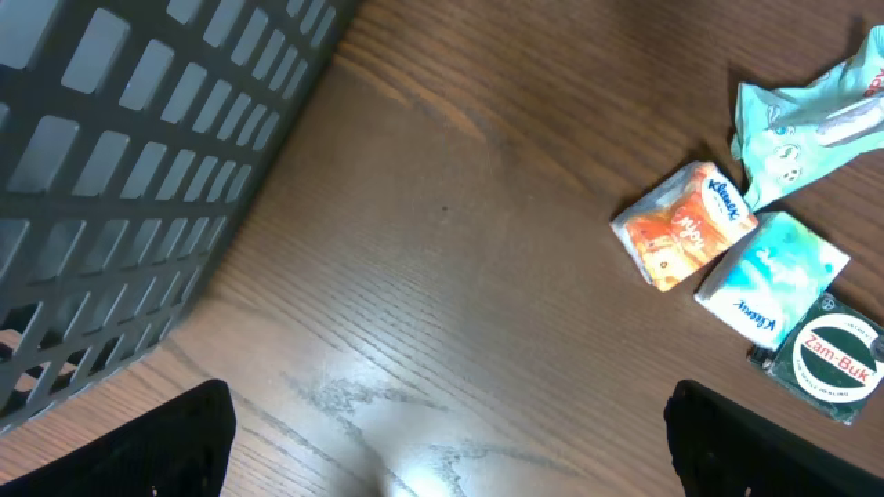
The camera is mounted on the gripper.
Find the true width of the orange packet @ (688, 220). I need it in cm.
It's about 7.4 cm across.
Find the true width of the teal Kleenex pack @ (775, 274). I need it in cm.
It's about 7.5 cm across.
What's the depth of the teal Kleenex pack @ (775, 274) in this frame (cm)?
I'd say 27.2 cm.
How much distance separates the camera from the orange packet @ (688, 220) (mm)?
About 272 mm.
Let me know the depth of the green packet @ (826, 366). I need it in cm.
27.7 cm.
